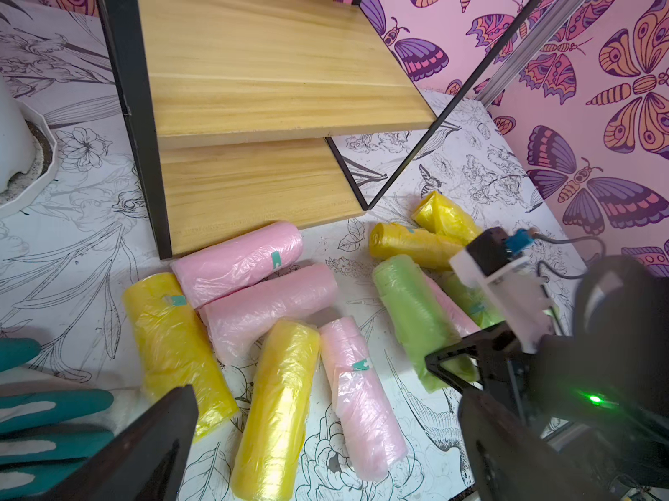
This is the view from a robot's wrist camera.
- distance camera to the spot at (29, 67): 346 millimeters
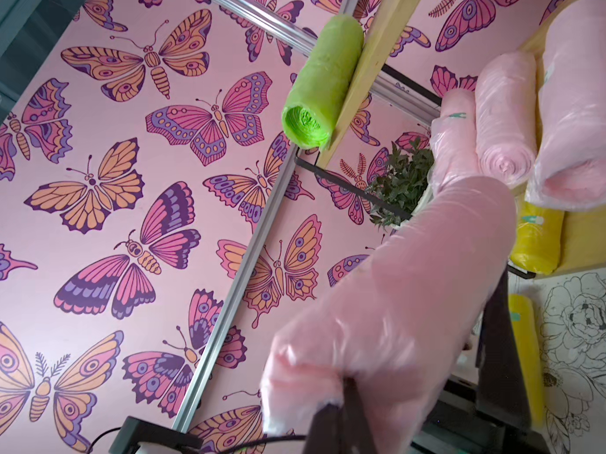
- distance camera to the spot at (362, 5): 626 millimeters
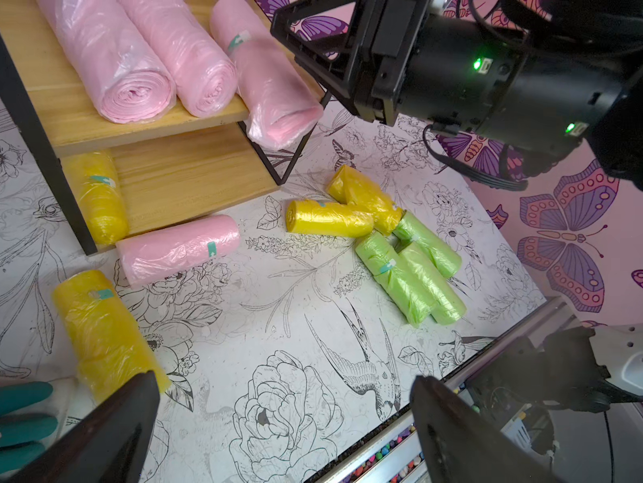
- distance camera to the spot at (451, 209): 682 millimeters
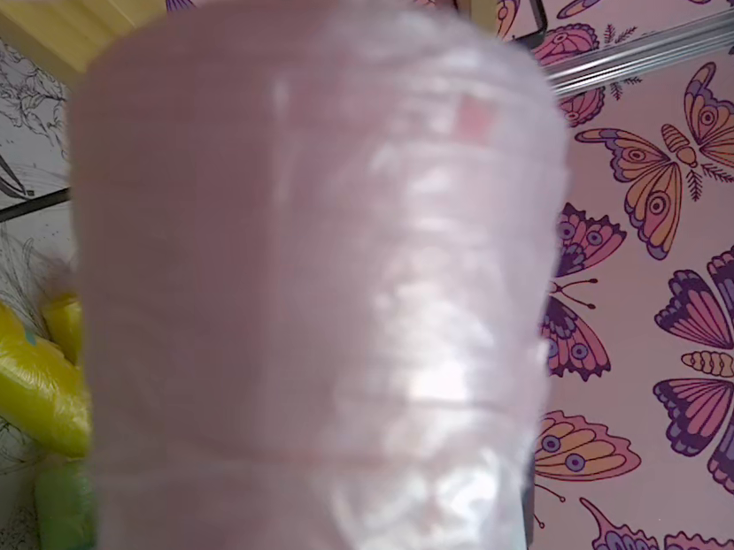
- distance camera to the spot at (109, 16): 269 millimeters
